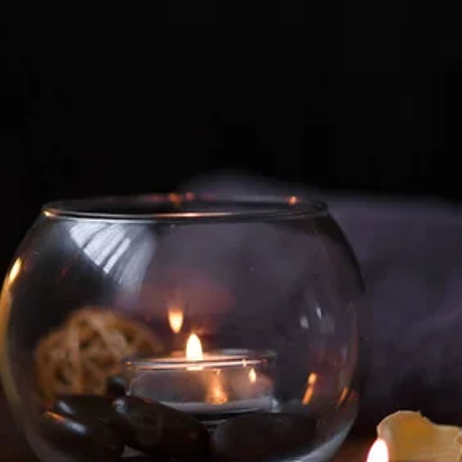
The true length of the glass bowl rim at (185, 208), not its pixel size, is 8.2 cm.
